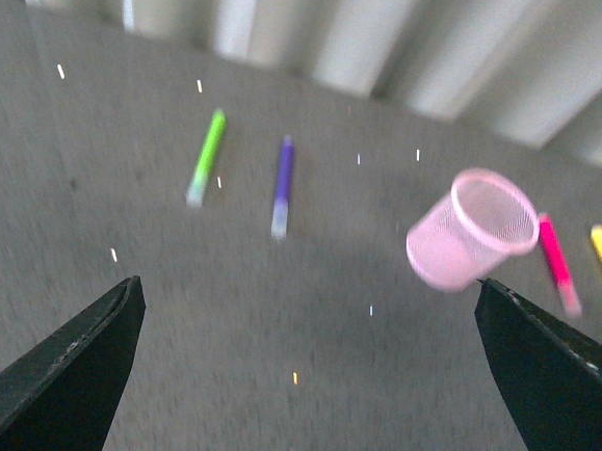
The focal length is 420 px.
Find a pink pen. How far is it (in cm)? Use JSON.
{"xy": [554, 256], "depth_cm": 49.8}
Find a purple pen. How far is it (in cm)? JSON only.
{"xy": [282, 196], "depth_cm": 45.2}
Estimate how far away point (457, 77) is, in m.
0.56
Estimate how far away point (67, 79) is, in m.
0.49
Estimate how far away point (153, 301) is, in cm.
35.3
